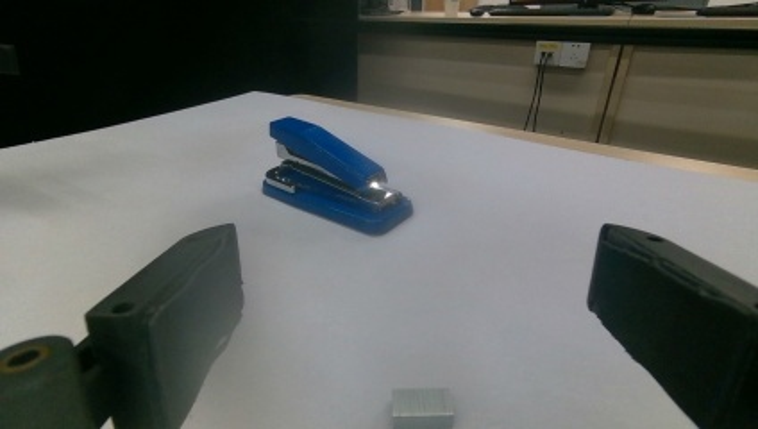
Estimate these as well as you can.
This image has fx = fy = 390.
What would you say the width of the blue stapler is?
[A] 0.056 meters [B] 0.105 meters
A
Guess how far the blue stapler is from the lens.
[A] 0.175 meters [B] 0.532 meters [C] 0.305 meters
C
